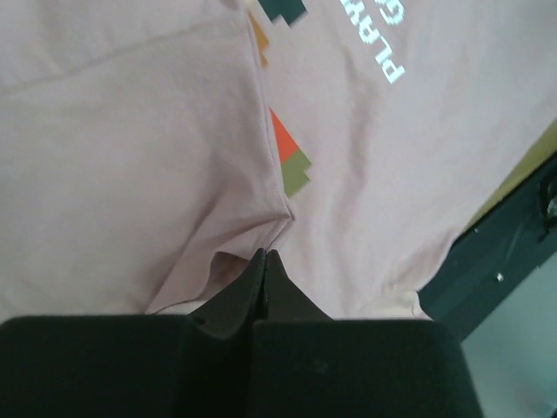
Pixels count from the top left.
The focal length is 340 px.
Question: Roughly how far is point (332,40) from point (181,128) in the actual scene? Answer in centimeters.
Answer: ~9.9 cm

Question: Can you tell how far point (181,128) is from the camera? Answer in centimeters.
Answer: ~16.1 cm

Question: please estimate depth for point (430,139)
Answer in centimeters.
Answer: ~24.9 cm

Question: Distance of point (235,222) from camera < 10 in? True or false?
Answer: True

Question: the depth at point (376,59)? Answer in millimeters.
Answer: ~206 mm

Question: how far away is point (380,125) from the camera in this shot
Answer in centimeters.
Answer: ~22.2 cm

